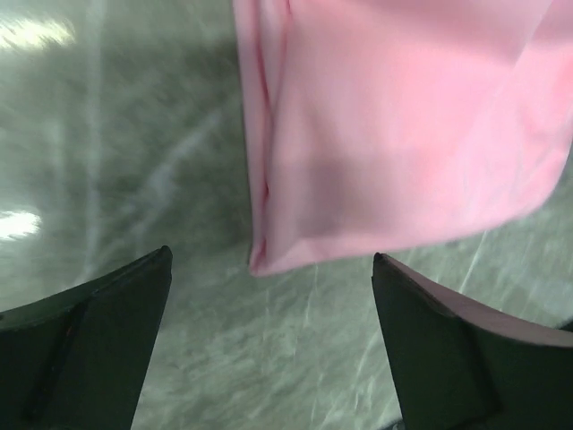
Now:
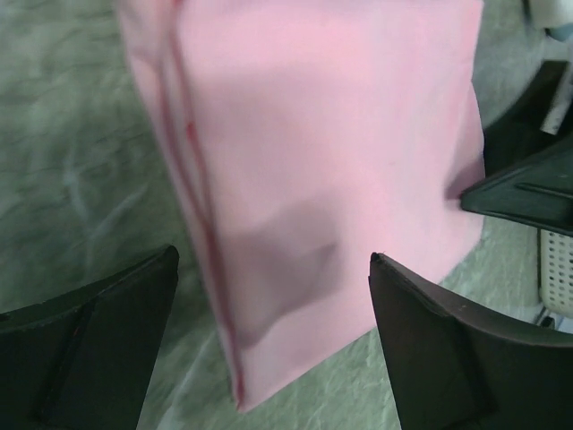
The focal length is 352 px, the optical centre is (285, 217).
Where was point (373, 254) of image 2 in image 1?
on the gripper
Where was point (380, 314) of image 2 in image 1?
on the gripper
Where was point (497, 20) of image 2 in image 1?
out of view
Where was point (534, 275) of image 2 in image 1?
out of view
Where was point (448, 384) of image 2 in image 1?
on the gripper
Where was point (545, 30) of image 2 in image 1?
out of view
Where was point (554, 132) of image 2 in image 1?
out of view
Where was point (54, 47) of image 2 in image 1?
out of view
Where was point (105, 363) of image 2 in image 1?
on the gripper
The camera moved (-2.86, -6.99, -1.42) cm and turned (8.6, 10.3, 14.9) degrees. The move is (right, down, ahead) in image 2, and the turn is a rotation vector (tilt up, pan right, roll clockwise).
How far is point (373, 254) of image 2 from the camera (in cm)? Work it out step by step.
In image 1: it moves with the camera, so can't triangulate
Depth: about 14.4 cm
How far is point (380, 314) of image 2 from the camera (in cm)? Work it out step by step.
In image 1: it moves with the camera, so can't triangulate
Depth: about 13.0 cm
